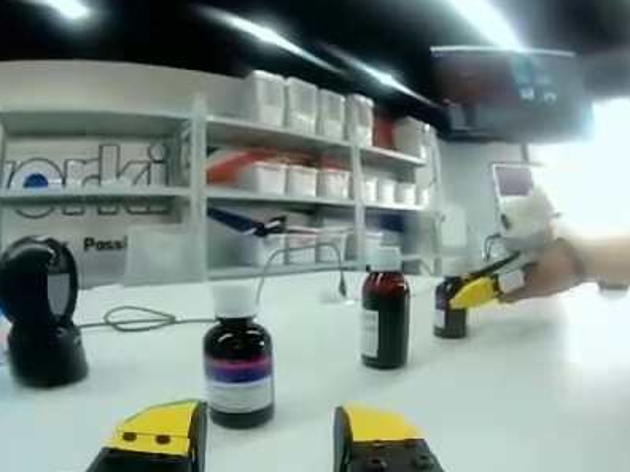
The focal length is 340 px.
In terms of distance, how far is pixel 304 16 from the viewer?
295.1 centimetres

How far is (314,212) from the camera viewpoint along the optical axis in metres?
3.20

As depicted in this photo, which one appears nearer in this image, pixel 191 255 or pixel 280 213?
pixel 191 255

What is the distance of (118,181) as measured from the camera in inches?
89.67

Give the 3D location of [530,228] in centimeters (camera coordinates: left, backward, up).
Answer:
(-27.6, -36.6, 1.7)

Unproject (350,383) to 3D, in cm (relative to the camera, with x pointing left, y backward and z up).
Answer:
(-3.4, -27.0, -12.6)

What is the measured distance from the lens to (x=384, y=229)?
3.73 meters

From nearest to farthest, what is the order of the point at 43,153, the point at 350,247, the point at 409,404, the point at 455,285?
the point at 409,404, the point at 455,285, the point at 43,153, the point at 350,247

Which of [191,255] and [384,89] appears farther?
[384,89]

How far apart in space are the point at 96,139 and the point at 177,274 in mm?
1372

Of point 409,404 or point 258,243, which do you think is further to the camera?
point 258,243

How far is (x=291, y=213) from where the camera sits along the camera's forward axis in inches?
120.35

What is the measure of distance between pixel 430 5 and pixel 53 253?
377.0cm

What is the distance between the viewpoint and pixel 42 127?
1.75m

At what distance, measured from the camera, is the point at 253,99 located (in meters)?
2.55

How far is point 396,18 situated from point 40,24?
3379mm

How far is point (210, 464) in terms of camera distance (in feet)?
0.48

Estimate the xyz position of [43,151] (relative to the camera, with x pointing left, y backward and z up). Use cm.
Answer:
(197.5, -186.4, 70.0)

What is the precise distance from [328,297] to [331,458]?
545mm

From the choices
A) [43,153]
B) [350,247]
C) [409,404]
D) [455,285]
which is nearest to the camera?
[409,404]

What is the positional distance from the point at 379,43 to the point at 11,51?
3.80m

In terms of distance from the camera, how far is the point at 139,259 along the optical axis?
65.91 inches

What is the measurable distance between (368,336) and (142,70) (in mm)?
3026
